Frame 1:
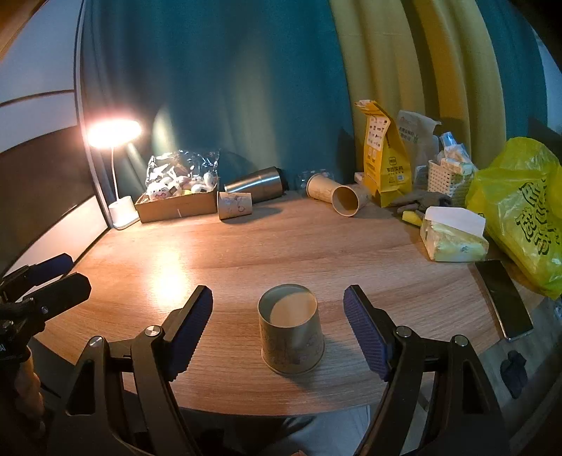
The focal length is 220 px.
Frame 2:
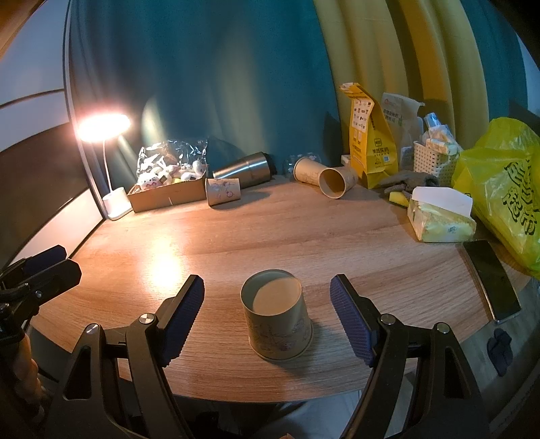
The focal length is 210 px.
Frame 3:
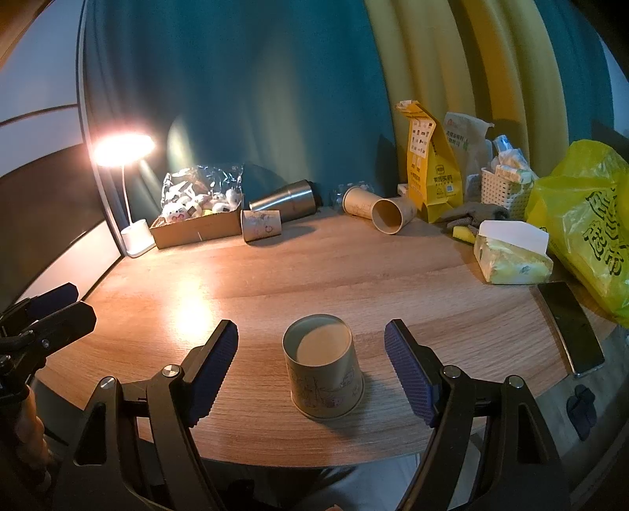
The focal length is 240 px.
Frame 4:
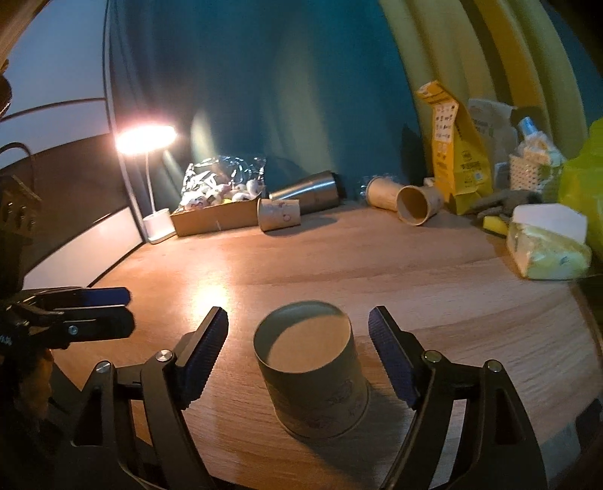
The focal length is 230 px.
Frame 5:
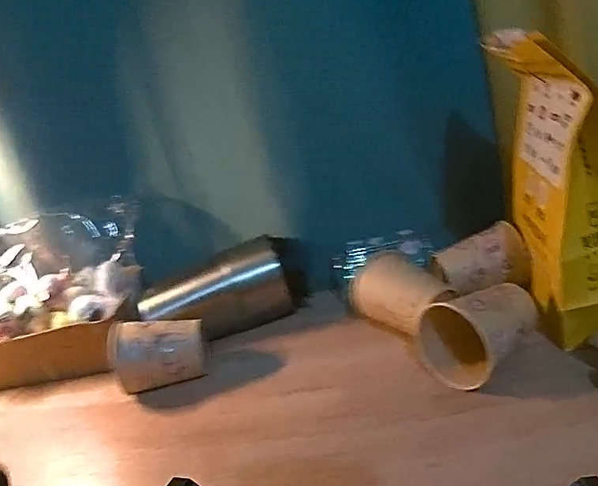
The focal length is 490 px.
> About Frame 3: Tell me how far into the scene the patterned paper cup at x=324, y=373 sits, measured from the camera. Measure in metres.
About 0.157 metres.
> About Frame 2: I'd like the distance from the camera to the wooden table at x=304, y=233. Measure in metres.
It's 0.369 metres away.
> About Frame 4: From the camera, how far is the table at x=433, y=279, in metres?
Looks like 0.242 metres.
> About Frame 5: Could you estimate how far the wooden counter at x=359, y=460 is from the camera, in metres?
0.307 metres, roughly.
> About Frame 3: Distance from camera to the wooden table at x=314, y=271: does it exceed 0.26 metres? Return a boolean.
true
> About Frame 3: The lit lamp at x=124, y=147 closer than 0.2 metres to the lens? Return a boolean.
false
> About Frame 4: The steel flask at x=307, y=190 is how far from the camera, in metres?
0.516 metres from the camera.
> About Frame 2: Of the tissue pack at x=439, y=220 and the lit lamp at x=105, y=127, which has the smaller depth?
The tissue pack is closer to the camera.
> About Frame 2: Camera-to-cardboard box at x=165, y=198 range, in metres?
Looks like 0.549 metres.
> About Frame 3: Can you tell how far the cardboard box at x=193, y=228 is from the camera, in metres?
It's about 0.547 metres away.
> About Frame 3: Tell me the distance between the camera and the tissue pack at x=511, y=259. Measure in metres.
Estimated at 0.256 metres.
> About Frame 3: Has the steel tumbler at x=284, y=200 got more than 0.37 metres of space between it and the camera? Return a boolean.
true
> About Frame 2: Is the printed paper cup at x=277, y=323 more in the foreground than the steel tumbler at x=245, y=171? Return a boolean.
true
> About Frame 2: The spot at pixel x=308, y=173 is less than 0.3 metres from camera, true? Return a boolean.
false
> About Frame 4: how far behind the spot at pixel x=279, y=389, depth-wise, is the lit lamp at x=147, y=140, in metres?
Looks like 0.396 metres.
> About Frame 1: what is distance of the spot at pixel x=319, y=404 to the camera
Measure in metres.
Roughly 0.159 metres.
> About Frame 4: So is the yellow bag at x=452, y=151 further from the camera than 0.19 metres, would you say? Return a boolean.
true
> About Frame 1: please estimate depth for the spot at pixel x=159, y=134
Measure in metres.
The spot at pixel x=159, y=134 sits about 0.544 metres away.
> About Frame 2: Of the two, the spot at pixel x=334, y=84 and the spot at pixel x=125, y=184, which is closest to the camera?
That would be the spot at pixel x=334, y=84.
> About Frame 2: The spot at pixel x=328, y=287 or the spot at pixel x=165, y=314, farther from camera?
The spot at pixel x=328, y=287 is further away.
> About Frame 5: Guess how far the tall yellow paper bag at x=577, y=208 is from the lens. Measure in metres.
It's about 0.321 metres away.
